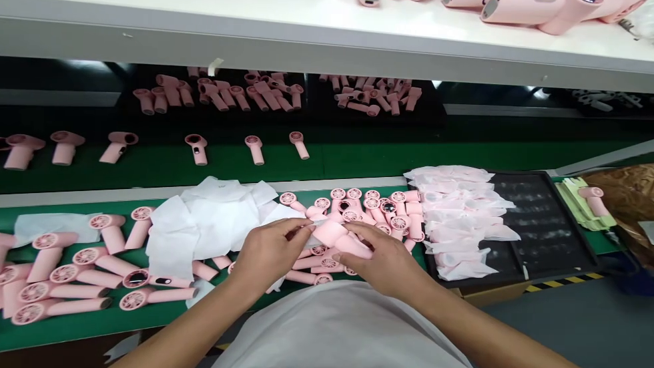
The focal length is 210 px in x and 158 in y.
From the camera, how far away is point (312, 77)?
0.788 meters

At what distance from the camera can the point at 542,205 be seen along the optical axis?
66.7cm

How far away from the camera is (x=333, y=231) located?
1.063 feet

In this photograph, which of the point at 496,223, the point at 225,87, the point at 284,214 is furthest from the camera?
the point at 225,87

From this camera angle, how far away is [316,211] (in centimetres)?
54.7

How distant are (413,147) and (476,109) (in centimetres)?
46.4

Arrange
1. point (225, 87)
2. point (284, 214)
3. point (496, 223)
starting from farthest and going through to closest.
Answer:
point (225, 87), point (496, 223), point (284, 214)

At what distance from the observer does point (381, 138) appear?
27.98 inches

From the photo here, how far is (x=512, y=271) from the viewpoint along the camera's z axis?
1.879 feet

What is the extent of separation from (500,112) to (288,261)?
1.129 m

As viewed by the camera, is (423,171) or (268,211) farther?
(423,171)

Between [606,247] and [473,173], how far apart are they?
60.4 cm

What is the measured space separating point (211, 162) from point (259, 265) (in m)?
0.513

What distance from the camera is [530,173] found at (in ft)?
2.317

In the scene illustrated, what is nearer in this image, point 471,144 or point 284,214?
point 284,214

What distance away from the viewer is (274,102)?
2.326 feet

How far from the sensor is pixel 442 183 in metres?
0.608

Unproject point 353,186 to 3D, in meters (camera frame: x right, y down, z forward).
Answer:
(0.083, 0.009, 0.628)

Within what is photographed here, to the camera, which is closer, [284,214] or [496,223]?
[284,214]

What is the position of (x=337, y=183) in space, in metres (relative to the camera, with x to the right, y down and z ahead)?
(0.034, -0.002, 0.638)

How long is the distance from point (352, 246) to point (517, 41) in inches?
15.18

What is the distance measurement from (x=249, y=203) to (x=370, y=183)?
0.342 metres

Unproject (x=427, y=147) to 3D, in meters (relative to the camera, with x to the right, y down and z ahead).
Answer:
(0.365, -0.177, 0.705)
